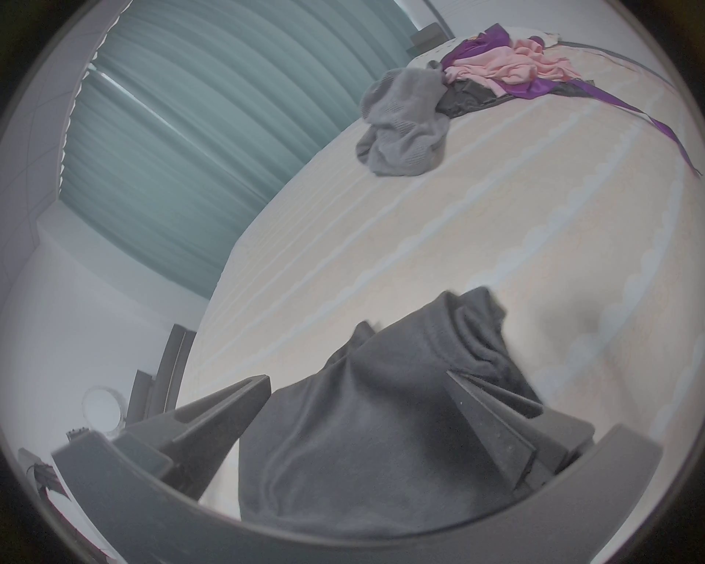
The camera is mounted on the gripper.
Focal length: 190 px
Q: What's the depth to the point at column 329, row 145? (in m)
A: I'd say 0.876 m.
Q: Depth check: which is nearer the camera, the point at column 484, row 142 or the point at column 315, row 134?
A: The closer one is the point at column 484, row 142.
Q: Note to self: check how much farther the point at column 181, row 233 is from the camera than the point at column 419, row 362. (in m)
A: The gap is 1.310 m.
Q: Find the depth of the point at column 177, row 290. (in m)
A: The camera is 1.777 m from the point at column 177, row 290.
Q: Next, the distance between the point at column 177, row 290 and the point at column 419, row 362. (in m)
A: Roughly 2.711 m.
